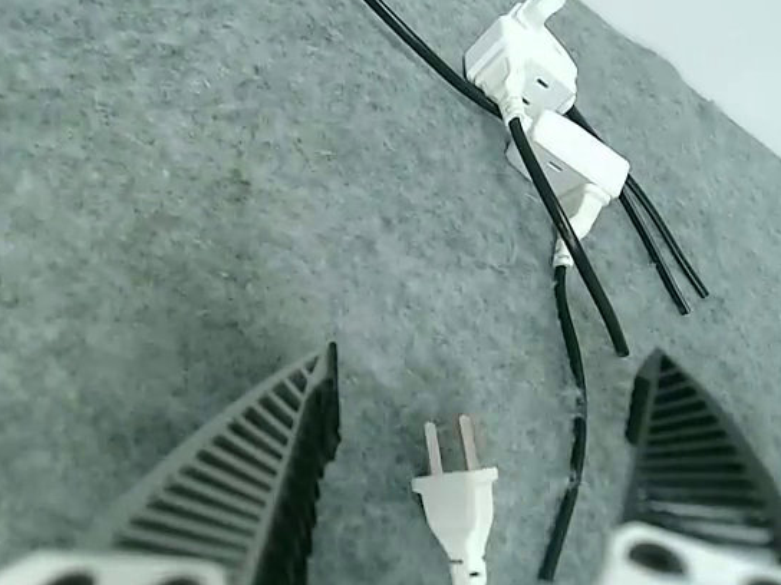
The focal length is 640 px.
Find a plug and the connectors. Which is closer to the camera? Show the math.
Plug: at (457, 493), depth: about 16.8 cm
Connectors: at (521, 65), depth: about 26.1 cm
Comparison: 16.8 < 26.1
Answer: plug
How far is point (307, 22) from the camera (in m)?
0.212
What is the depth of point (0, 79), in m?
0.153
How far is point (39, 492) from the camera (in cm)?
12.8
